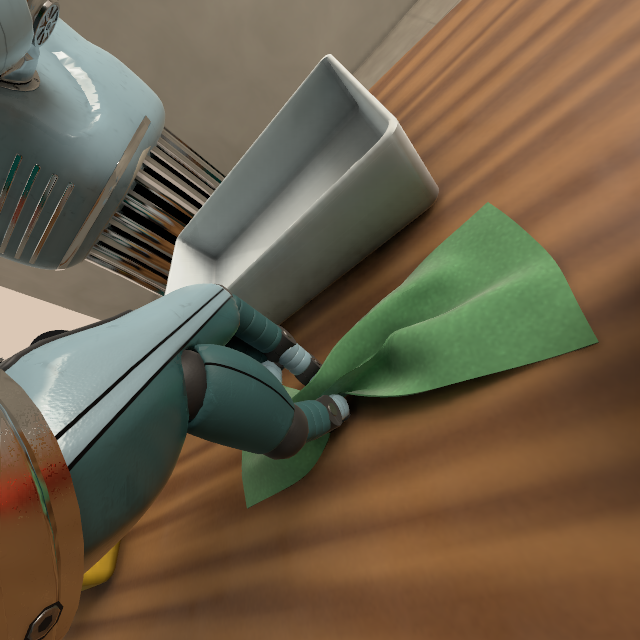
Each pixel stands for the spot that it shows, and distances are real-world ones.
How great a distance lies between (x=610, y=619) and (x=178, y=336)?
5.08 inches

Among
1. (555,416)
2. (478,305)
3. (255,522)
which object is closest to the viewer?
(555,416)

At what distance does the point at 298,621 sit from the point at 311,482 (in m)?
0.05

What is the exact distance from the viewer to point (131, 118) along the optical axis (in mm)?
496

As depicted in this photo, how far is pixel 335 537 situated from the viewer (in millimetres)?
130

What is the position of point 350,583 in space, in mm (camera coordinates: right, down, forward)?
(12, 103, 118)

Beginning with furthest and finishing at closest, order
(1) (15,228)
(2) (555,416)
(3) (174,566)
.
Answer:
1. (1) (15,228)
2. (3) (174,566)
3. (2) (555,416)

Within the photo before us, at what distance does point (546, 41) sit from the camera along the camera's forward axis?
158 millimetres

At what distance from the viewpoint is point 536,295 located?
0.361ft

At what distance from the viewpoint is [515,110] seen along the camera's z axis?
15.4cm

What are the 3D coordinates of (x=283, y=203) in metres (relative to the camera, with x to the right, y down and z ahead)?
(-0.035, -0.110, 0.287)

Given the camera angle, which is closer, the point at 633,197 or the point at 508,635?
the point at 508,635

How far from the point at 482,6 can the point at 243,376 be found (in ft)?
0.96

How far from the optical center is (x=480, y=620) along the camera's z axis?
3.54 inches

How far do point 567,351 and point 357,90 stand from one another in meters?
0.17

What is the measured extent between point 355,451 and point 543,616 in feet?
0.25

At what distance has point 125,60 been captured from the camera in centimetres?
187.2

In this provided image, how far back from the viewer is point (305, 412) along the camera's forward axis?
0.354ft

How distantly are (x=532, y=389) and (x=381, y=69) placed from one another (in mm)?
2384

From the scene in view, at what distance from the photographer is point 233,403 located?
7.8cm

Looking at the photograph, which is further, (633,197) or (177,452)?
(633,197)

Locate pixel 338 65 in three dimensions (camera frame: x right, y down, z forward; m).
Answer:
(0.012, -0.171, 0.204)

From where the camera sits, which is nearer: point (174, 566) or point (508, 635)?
point (508, 635)
